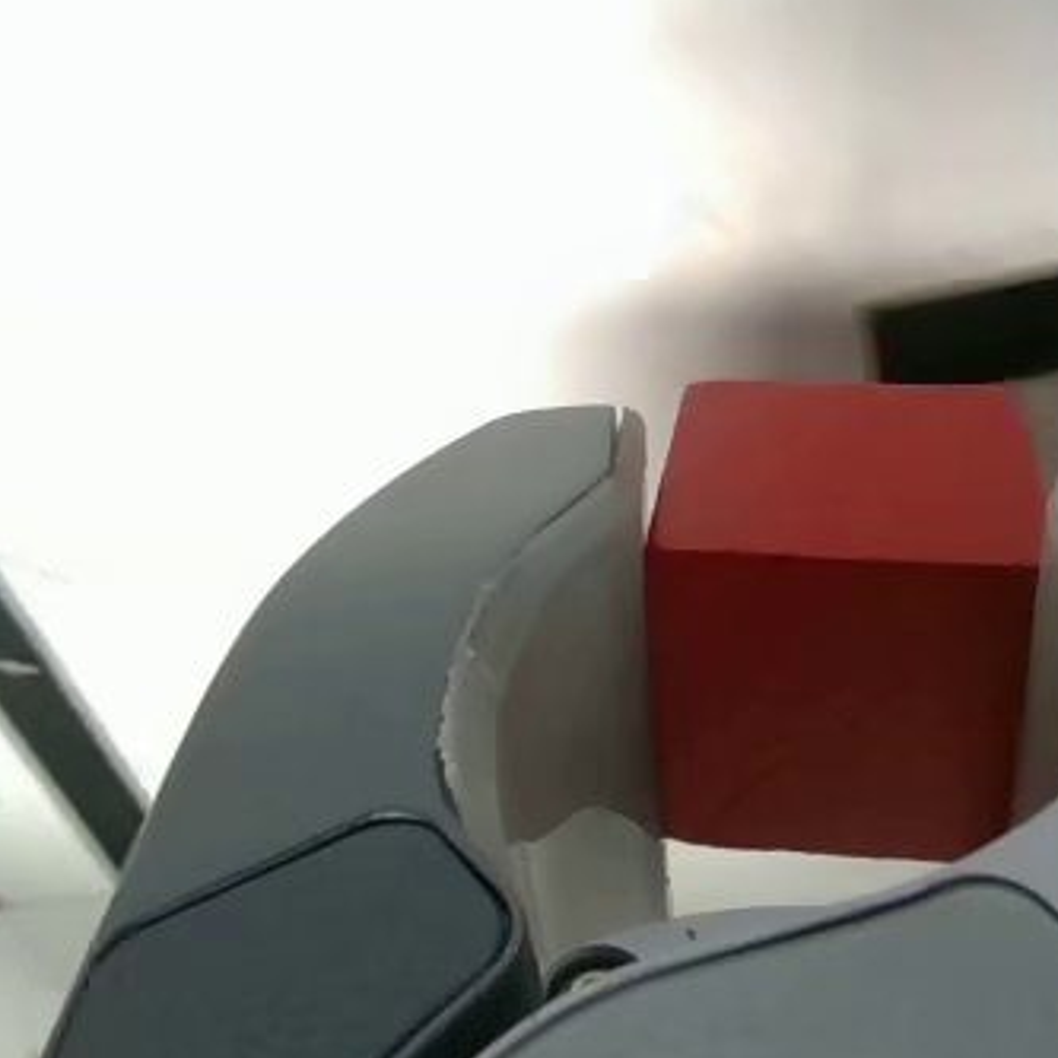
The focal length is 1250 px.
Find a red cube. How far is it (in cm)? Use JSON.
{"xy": [872, 614], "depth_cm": 11.3}
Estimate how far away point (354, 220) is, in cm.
19.3
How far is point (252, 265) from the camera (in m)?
0.198
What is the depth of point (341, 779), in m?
0.078
